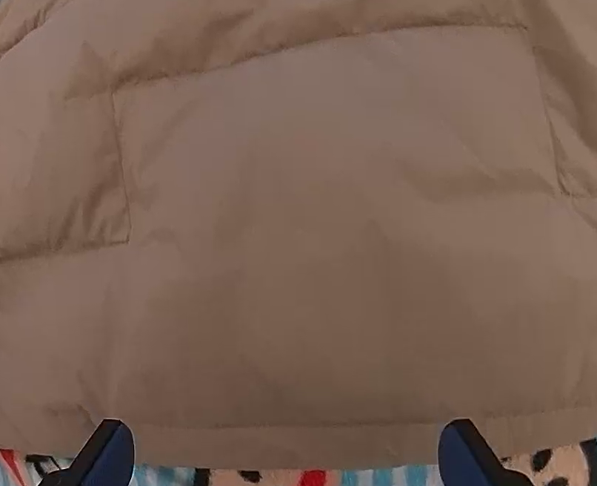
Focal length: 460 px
Please verify whether the lens is less than 27 centimetres from the tan puffer jacket at pixel 334,156. (yes/no)
Answer: Yes.
Tell me the distance between the camera and the surface at 301,458. (in centimeters) Number only.
Answer: 15.2
Distance from the surface at 298,384 to the surface at 539,286 in centimeters? Number only.
Answer: 8.0
Depth to the surface at 539,286, please. (in centimeters) Number only.
Answer: 12.1
Estimate how far from the lens the surface at 167,349 is. (in centimeters) Number only.
Answer: 14.2
How far off is the surface at 298,384 from whoever took this picture in centimeters? Number only.
Answer: 13.6
Find the distance between the surface at 390,225 and the camera. (in centimeters) Number only.
Answer: 12.7
Are the camera and the surface at 526,48 separated by more than 7.8 centimetres? (yes/no)
Answer: Yes.
